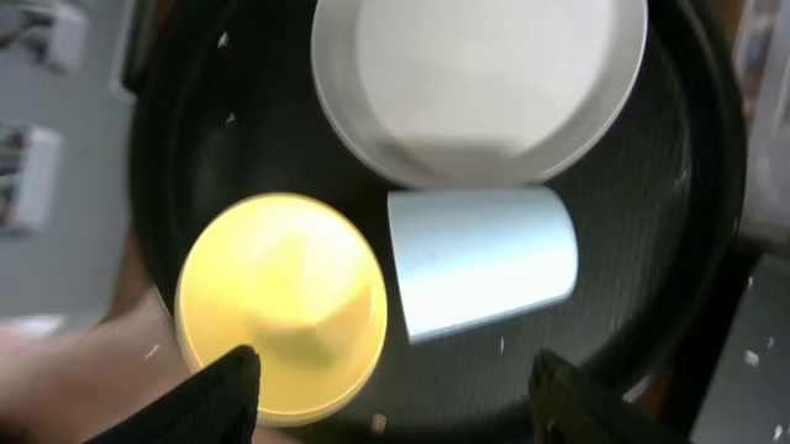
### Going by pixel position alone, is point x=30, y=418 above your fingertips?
no

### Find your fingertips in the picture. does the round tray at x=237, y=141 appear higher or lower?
higher

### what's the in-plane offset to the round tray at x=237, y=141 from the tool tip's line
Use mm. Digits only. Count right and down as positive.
-107, -8

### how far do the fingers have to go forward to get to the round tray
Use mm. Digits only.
199

